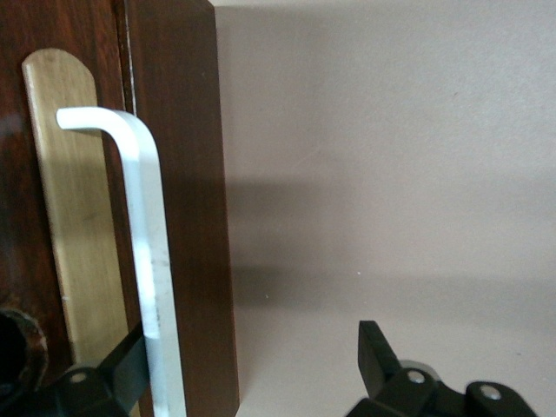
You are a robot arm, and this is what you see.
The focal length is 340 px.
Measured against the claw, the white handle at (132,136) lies left.
